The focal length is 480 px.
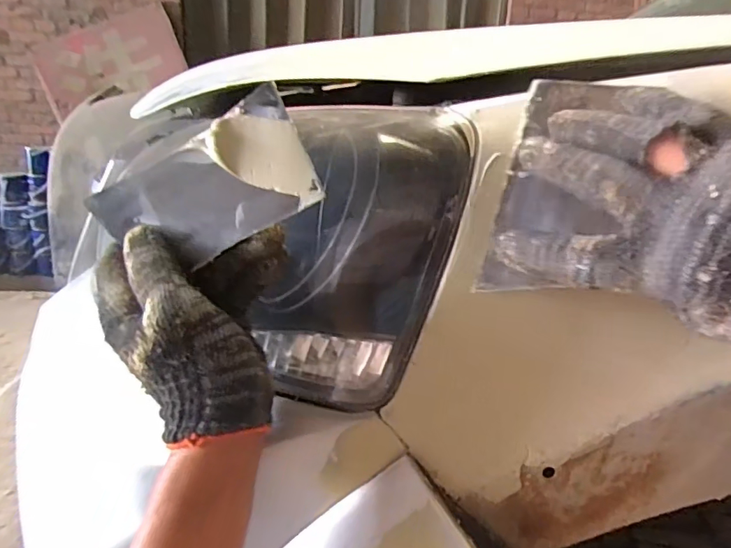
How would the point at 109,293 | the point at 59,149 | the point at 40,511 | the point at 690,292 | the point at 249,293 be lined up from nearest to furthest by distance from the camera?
the point at 690,292, the point at 109,293, the point at 249,293, the point at 40,511, the point at 59,149

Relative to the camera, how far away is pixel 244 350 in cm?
25.5

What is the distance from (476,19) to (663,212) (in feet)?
8.408

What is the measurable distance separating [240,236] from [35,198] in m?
1.978

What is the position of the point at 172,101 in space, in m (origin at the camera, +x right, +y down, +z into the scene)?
(-0.189, -0.169, 0.476)

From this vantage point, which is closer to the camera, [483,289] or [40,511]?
[483,289]

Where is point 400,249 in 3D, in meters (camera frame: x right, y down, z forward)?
(0.027, -0.019, 0.376)

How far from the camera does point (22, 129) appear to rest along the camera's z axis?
1.785 m

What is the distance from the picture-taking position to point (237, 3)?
2.124m

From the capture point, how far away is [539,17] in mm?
2421

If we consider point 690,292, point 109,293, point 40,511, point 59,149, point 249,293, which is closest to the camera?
point 690,292

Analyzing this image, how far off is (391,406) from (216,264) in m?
0.136

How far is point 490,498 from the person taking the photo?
0.295 m

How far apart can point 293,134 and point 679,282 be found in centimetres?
19.7

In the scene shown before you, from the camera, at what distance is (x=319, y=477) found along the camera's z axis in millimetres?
306

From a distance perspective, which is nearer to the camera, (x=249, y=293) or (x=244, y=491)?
(x=244, y=491)

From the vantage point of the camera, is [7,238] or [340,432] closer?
[340,432]

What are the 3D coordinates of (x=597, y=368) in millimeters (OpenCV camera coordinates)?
(137, 56, 287)

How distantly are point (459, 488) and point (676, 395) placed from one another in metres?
0.139

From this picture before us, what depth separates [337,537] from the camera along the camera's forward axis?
29.9 cm

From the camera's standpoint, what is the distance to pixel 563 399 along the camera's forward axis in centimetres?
28.8

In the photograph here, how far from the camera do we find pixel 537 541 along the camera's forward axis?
31.2 centimetres

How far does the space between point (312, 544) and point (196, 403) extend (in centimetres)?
13.1
